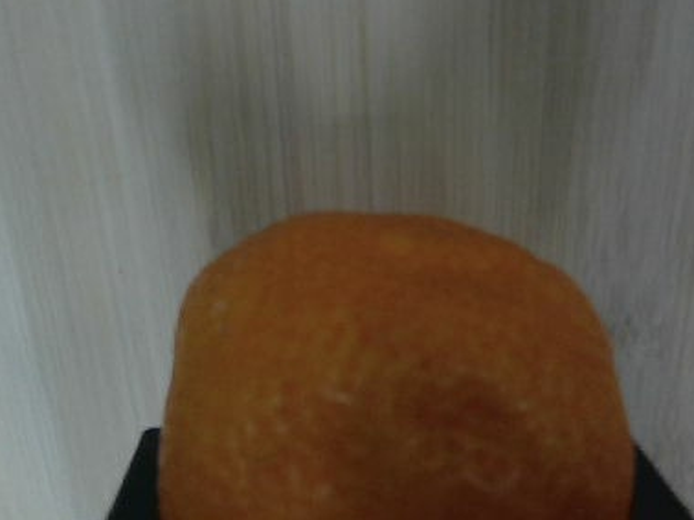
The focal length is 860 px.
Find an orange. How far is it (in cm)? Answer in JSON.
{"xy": [393, 418], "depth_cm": 11.4}
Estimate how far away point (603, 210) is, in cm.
17.4
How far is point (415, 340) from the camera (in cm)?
11.8
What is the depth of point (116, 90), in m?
0.171
